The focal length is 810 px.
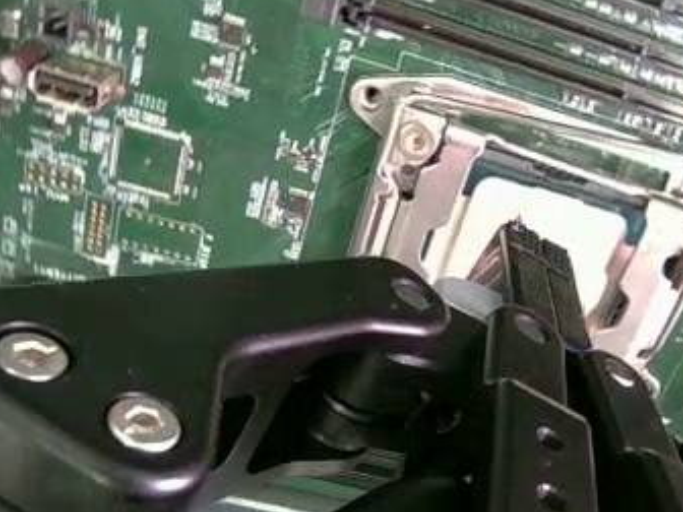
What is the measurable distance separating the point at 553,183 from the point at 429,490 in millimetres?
116

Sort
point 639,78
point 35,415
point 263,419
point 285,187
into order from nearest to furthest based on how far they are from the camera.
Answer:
point 35,415 → point 263,419 → point 639,78 → point 285,187

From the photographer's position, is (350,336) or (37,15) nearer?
(350,336)

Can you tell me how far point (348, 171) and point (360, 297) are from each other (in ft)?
0.28

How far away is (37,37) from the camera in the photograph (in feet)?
0.60

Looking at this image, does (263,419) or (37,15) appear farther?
(37,15)

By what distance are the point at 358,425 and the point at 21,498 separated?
0.161 ft

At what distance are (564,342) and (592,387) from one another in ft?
0.04

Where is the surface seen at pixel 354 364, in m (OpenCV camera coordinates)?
(0.002, 0.015, 0.109)

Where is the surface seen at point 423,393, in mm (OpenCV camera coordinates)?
(12, 20, 113)

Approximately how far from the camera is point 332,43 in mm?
181

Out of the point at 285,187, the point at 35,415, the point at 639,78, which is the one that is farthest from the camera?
the point at 285,187

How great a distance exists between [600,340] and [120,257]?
120 mm

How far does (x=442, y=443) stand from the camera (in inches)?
4.19

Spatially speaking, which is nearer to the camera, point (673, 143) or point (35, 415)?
point (35, 415)

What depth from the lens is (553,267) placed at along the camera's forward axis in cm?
15.6

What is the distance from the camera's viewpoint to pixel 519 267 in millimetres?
148

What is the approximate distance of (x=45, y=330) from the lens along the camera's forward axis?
3.22 inches

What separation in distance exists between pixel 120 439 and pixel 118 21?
13.2 cm

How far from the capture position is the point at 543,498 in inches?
3.24

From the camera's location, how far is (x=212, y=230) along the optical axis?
0.20m

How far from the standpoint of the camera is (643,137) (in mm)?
182

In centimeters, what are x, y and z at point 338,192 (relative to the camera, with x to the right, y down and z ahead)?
(0.0, -1.5, 19.5)
